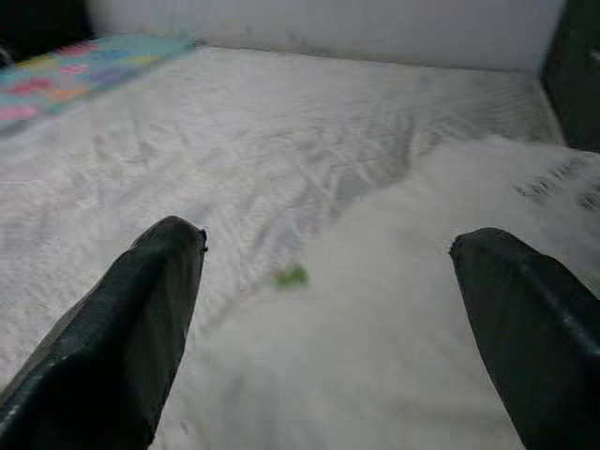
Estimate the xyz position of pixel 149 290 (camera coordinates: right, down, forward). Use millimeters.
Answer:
(-27, 12, 68)

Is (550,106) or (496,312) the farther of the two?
(550,106)

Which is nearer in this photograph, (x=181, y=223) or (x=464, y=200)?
(x=181, y=223)

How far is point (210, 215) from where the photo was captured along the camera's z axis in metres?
0.643

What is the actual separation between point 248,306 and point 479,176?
11.21 inches

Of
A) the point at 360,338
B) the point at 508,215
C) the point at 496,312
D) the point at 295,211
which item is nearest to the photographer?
the point at 496,312

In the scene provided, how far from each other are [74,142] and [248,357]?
0.780 m

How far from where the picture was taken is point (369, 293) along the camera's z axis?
1.026 feet

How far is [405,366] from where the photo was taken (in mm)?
265

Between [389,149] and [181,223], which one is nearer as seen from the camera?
[181,223]

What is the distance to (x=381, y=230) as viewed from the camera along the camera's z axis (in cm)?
37.6

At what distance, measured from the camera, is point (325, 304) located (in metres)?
0.319

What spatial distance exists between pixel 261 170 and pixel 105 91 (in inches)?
26.83

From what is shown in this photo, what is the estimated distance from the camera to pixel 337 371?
27.6cm

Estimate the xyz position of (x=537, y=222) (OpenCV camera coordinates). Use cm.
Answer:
(22.1, 0.1, 35.8)

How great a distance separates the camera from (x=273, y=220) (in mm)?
631

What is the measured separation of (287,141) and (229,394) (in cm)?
62.2

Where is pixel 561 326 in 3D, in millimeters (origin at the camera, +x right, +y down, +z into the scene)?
(44, 18, 65)

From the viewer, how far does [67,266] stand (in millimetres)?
553

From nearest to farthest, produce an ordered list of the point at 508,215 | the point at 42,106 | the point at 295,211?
1. the point at 508,215
2. the point at 295,211
3. the point at 42,106

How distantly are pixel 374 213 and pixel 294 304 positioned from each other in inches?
5.53

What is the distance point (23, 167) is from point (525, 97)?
119.2 cm

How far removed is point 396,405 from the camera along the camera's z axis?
0.250m
